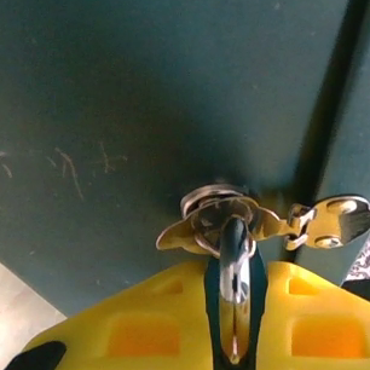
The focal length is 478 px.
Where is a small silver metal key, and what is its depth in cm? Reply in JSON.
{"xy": [236, 278], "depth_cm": 7.1}
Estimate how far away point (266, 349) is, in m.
0.062
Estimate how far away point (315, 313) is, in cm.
7.2
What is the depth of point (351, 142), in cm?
7.2
